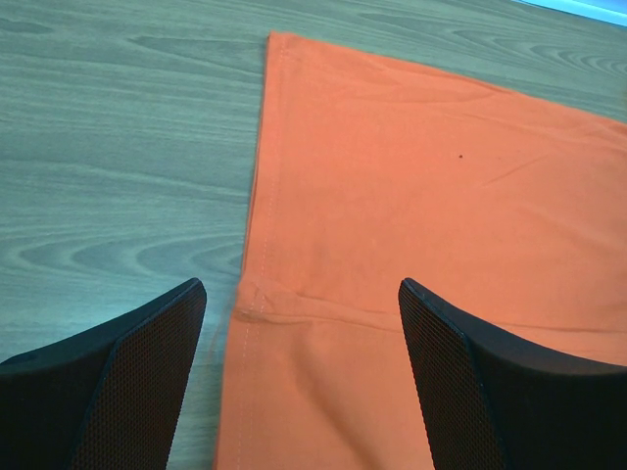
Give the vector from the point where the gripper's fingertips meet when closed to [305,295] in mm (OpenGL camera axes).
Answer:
(-1, -18, -106)

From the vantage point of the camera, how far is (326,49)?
0.324 m

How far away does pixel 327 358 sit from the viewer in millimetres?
246

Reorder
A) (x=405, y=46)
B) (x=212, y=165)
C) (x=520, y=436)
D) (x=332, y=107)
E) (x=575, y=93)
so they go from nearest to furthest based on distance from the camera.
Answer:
1. (x=520, y=436)
2. (x=212, y=165)
3. (x=332, y=107)
4. (x=405, y=46)
5. (x=575, y=93)

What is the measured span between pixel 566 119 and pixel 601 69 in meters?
0.103

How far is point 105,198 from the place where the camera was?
0.796 feet

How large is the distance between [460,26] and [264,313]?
13.44 inches

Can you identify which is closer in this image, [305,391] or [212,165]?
[305,391]

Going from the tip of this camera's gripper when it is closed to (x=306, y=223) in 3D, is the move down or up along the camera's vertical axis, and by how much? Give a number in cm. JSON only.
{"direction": "up", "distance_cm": 3.0}

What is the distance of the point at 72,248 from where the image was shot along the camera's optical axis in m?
0.229

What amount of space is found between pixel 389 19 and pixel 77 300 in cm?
34.6

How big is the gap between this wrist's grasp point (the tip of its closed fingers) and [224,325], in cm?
10.7

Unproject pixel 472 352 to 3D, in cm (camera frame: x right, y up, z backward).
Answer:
(3.3, -2.4, -8.1)

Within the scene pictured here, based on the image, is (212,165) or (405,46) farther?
(405,46)

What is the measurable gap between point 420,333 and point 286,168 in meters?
0.187

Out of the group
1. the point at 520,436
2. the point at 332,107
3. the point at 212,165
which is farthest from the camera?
the point at 332,107

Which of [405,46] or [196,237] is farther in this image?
[405,46]

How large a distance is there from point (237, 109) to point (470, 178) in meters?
0.197

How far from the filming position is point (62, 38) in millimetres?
269

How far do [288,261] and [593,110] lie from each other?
36.0 cm

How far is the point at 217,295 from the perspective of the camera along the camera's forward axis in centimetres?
24.2

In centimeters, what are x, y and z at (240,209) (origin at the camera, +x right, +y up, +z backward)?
(-5.2, 2.1, -26.3)

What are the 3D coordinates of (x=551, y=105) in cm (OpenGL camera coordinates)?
(23.1, 13.2, -37.3)

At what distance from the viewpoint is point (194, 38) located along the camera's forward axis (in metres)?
0.296

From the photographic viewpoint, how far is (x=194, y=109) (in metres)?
0.278

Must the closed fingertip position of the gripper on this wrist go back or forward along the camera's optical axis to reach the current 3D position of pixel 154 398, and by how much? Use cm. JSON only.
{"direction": "back", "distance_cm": 4.5}

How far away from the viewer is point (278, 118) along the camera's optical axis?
292mm
